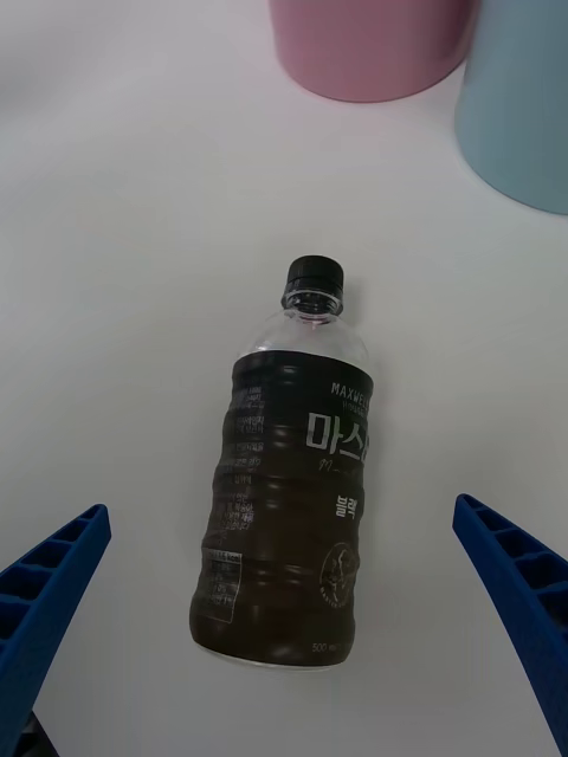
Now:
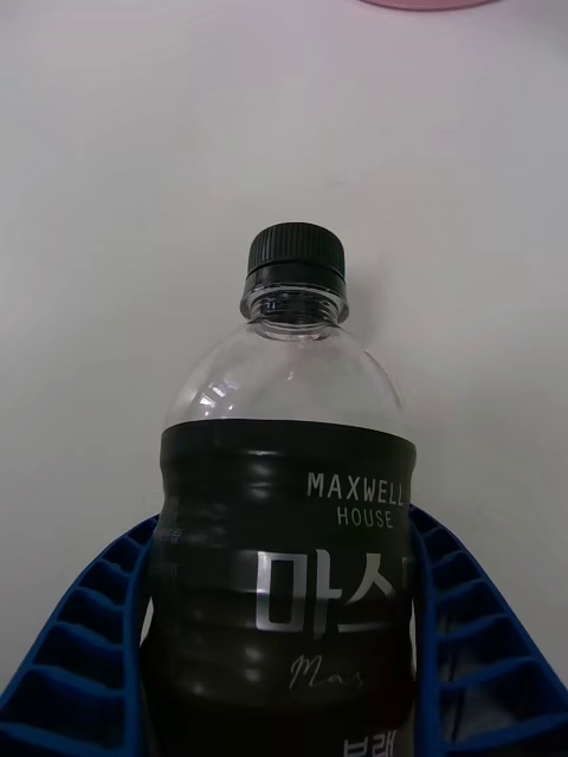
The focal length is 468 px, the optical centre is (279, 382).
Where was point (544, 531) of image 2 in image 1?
[427, 430]
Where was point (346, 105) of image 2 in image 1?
[307, 168]
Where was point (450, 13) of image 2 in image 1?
[377, 104]
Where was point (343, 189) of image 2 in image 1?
[306, 226]
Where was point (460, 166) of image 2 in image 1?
[382, 209]
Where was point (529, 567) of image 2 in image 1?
[417, 450]
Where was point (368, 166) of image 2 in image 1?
[322, 210]
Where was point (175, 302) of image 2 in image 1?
[197, 302]
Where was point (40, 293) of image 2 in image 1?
[103, 298]
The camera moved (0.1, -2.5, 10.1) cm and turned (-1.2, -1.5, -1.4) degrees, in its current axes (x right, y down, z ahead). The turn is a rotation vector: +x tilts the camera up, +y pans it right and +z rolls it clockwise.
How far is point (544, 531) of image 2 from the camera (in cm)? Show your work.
In image 1: (427, 430)
Lens distortion: small
Without the rotation = (427, 430) rotated by (1.2, 1.5, 1.4) degrees = (439, 424)
Disparity in y = 424 − 531 = -107 px
Pixels from centre = 424 − 382 = 42 px
Depth = (focal length × move down − pixels from centre × move ahead) / disparity = (468 × (-2.5) − 42 × 10.1) / (-107) = (-1170 − 424.2) / (-107) = -1594.2 / (-107) = 14.9 cm
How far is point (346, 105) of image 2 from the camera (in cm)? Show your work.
In image 1: (307, 168)
Lens distortion: small
Without the rotation = (307, 168) rotated by (1.2, 1.5, 1.4) degrees = (325, 156)
Disparity in y = 156 − 105 = 51 px
Pixels from centre = 156 − 382 = -226 px
Depth = (focal length × move down − pixels from centre × move ahead) / disparity = (468 × (-2.5) − (-226) × 10.1) / 51 = (-1170 − (-2282.6)) / 51 = 1112.6 / 51 = 21.8 cm
